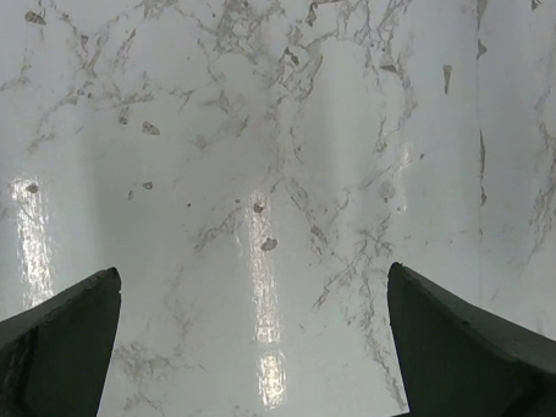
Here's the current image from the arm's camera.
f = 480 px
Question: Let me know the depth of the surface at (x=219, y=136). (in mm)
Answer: 298

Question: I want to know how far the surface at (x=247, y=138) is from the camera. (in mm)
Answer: 304

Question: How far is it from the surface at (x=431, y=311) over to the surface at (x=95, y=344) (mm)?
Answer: 85

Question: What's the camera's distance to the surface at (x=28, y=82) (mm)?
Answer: 260

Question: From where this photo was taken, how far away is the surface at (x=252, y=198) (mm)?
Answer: 308

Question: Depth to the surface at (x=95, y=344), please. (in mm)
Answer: 123

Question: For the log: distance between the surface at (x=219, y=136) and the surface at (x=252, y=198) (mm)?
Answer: 44

